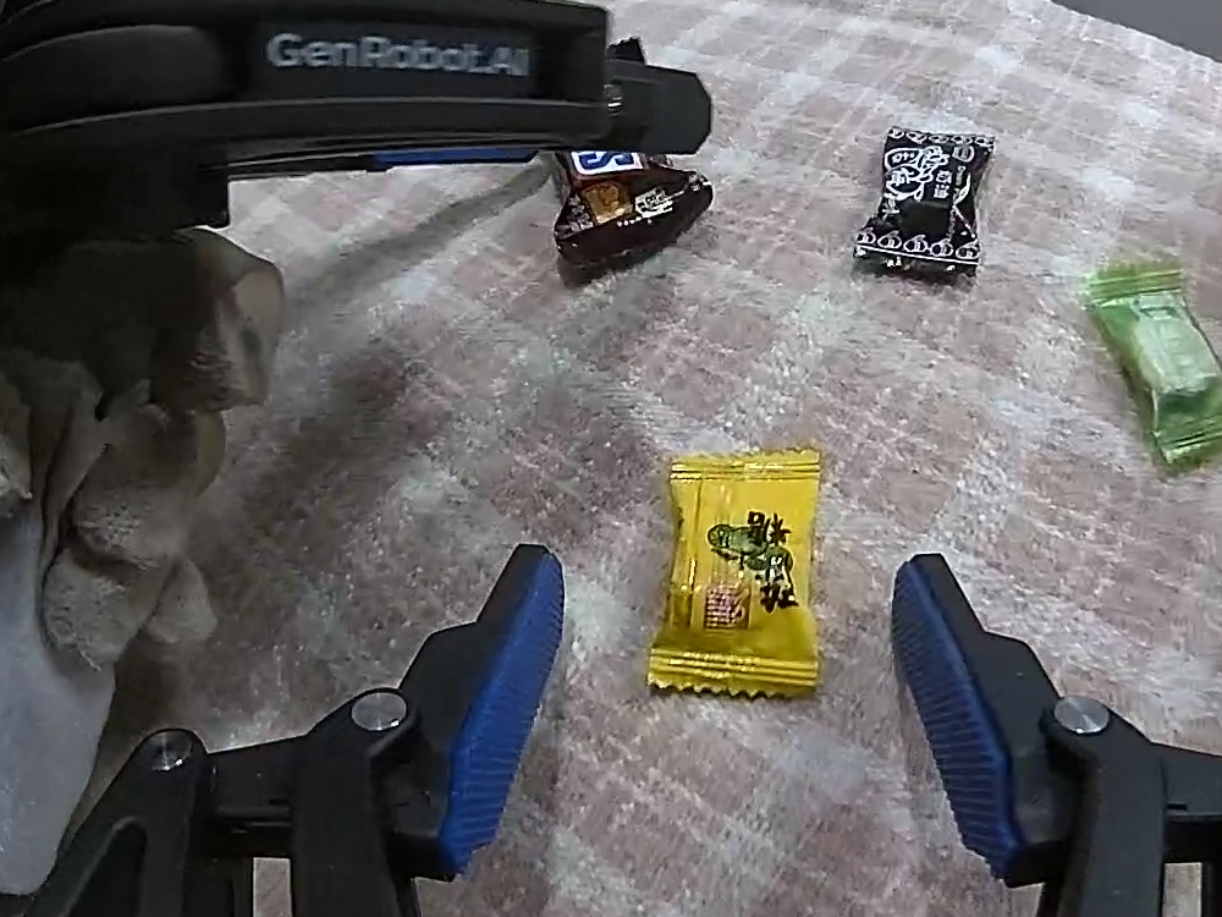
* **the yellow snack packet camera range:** 11.7 cm
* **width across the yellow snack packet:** 2.3 cm
